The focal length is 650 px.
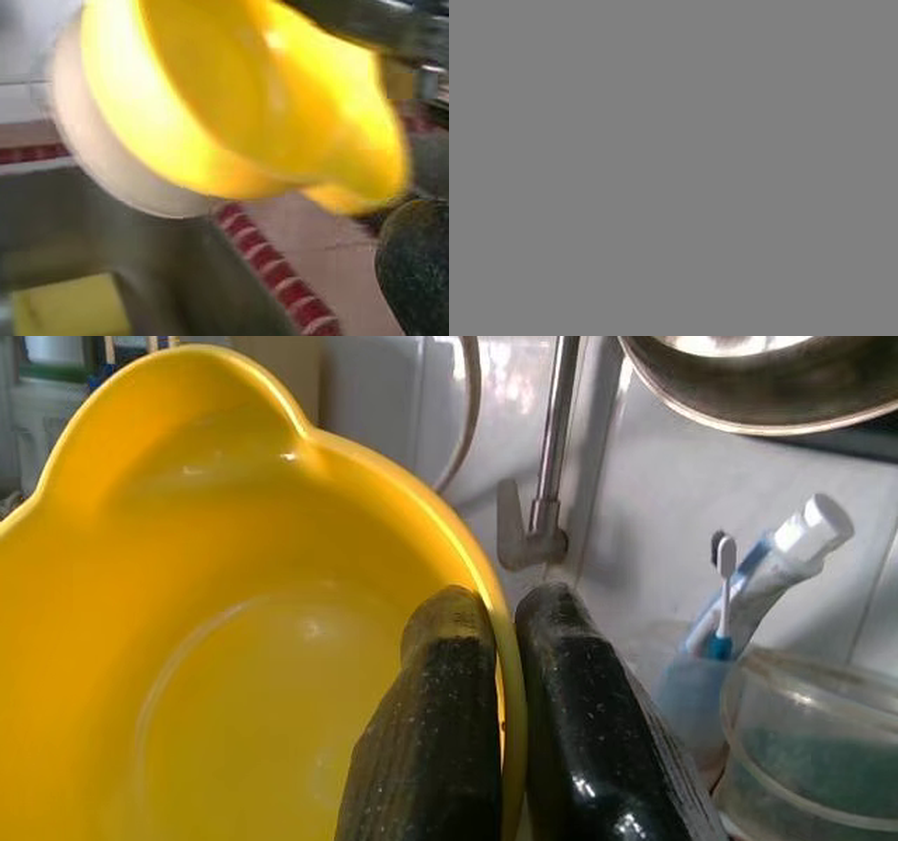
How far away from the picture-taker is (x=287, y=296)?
372mm

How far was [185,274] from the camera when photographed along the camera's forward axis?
52.0cm

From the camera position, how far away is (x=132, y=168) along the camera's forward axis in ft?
0.691

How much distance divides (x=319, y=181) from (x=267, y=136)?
32 millimetres

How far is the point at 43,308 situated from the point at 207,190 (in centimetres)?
37.2

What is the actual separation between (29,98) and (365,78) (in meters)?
0.408

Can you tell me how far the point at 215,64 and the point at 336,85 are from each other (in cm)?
4.9

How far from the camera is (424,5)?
0.217m

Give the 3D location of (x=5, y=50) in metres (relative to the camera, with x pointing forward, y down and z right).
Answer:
(0.560, -0.107, -0.198)

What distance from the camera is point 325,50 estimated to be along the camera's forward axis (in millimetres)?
256

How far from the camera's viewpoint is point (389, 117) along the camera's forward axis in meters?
0.244

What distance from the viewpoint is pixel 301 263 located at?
1.298 feet

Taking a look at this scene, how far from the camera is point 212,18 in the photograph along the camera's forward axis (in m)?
0.250

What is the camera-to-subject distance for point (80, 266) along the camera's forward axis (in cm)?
56.1

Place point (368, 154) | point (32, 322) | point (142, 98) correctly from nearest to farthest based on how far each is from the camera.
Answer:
1. point (142, 98)
2. point (368, 154)
3. point (32, 322)

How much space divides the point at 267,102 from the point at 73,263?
359 millimetres

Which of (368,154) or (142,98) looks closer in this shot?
(142,98)

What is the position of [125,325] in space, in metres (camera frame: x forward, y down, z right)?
(0.530, 0.132, -0.084)

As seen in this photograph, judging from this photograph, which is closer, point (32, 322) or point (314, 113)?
point (314, 113)

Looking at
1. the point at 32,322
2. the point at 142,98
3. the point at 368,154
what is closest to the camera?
the point at 142,98

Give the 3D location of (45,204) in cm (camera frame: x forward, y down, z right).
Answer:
(52.6, 3.1, -15.1)

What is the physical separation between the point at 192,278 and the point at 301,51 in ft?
0.946
